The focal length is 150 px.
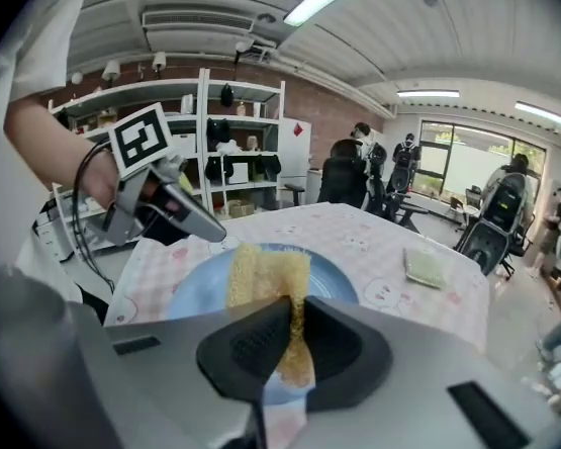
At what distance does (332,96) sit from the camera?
8.281 ft

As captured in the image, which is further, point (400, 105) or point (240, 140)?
point (400, 105)

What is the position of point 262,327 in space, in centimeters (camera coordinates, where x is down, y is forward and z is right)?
(5.3, 7.1, -1.1)

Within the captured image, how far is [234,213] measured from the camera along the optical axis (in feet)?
6.45

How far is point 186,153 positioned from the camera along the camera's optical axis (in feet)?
4.94

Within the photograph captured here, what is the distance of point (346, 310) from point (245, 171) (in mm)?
1998

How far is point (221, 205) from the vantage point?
2039mm

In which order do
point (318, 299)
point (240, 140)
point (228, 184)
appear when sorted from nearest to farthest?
point (318, 299) < point (228, 184) < point (240, 140)

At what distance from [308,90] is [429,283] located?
3.41 metres

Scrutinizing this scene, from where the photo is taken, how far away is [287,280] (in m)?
0.11

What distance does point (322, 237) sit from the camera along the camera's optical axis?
1.291ft

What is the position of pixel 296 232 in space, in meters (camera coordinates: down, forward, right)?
(0.021, 0.422, 0.045)

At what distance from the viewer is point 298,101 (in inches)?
91.86

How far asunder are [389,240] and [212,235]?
43.4cm

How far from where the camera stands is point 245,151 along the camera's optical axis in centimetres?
177.0

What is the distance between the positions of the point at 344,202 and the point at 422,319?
3.851 feet

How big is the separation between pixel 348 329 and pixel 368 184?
147.5 centimetres

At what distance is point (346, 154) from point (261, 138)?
1.74m

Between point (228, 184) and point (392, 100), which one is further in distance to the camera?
point (392, 100)

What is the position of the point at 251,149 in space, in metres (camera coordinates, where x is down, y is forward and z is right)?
(-0.955, 1.819, -0.389)

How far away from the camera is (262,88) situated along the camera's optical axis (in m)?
1.50

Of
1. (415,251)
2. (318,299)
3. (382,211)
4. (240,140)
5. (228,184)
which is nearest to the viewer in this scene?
(318,299)

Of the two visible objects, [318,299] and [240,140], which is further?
[240,140]
